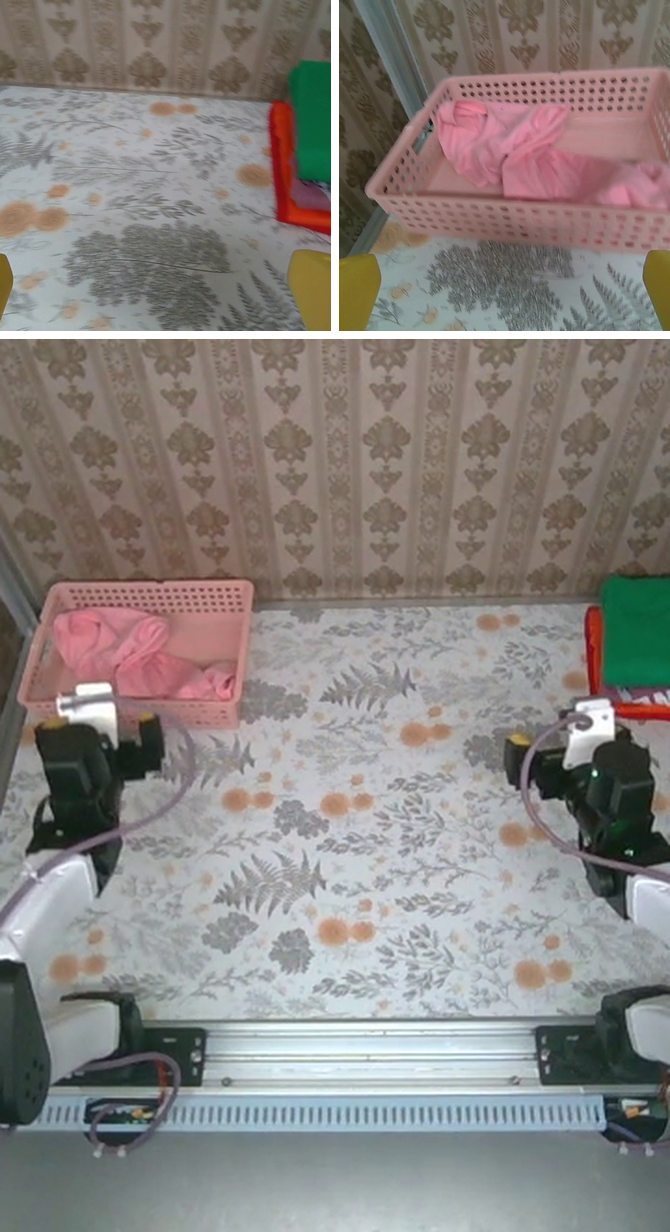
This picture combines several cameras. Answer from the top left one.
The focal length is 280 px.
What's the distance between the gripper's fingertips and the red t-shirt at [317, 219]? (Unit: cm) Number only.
23.9
